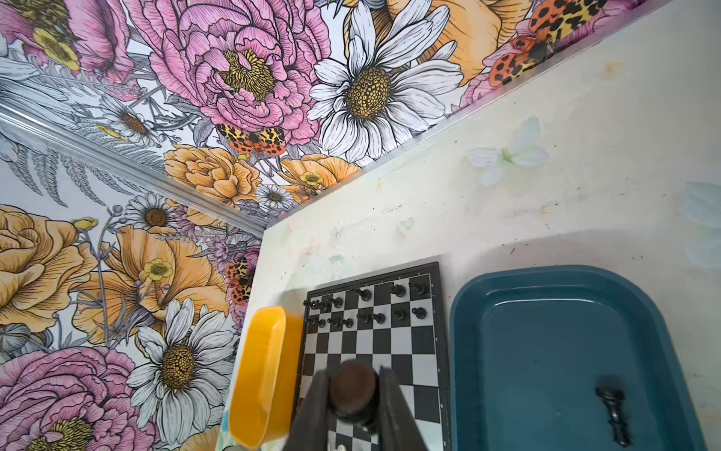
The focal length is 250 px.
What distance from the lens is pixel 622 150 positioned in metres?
0.296

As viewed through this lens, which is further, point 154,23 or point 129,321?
point 129,321

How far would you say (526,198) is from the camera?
0.349m

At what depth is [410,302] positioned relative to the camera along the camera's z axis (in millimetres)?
392

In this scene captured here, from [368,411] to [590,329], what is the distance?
307mm

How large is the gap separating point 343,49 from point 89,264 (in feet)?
2.447

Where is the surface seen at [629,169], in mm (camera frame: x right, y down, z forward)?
(313, -74, 285)

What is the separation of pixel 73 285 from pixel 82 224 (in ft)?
0.461

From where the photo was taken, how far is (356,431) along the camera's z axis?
379mm

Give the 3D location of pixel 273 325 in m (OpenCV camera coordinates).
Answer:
(-0.202, 0.204, 0.640)

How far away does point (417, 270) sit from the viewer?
404 mm

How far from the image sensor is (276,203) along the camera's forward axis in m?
0.851

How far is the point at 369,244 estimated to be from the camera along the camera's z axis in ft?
1.728

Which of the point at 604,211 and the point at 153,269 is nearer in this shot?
the point at 604,211

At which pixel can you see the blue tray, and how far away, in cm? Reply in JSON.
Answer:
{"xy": [546, 351], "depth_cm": 27.6}

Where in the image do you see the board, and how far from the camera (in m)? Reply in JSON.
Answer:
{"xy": [389, 343], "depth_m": 0.393}

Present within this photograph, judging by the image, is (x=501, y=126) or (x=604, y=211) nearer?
(x=604, y=211)

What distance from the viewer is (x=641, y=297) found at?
0.201 meters

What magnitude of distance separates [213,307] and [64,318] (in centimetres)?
31.5
